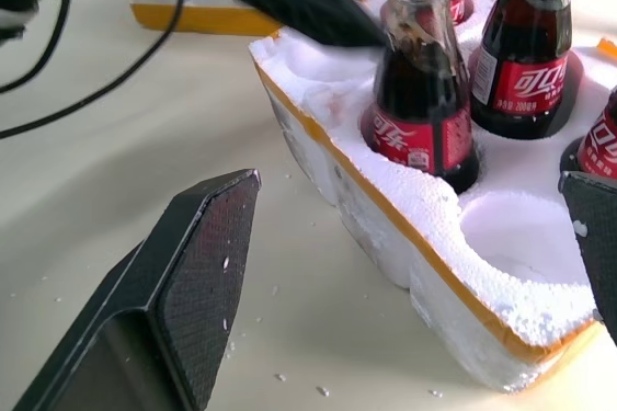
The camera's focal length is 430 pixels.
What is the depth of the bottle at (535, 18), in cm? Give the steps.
Physical size ≈ 4.2 cm
Edges: (491, 11), (571, 24)
Size in the image = √((571 − 491)² + (24 − 11)²) = 81 px
Distance from the camera = focal length × physical size ÷ size in the image = 430 × 4.2 ÷ 81 = 22.3 cm
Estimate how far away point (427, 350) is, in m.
0.24
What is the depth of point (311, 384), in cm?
23.2
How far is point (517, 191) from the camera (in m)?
0.23
